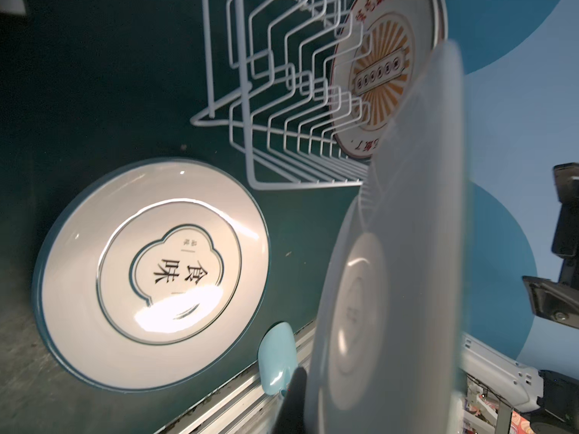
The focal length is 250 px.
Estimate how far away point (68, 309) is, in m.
0.182
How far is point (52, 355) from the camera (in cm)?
19.1
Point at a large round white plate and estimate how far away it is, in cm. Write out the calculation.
Pixel: (147, 293)
Opposite edges: (84, 191), (218, 357)
Apparent span = √((218 − 84)² + (357 − 191)²) = 213 px
Physical span ≈ 19.8 cm
Distance from the camera = focal length × physical span ÷ apparent span = 250 × 19.8 ÷ 213 = 23.2 cm
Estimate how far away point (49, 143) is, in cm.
17.6
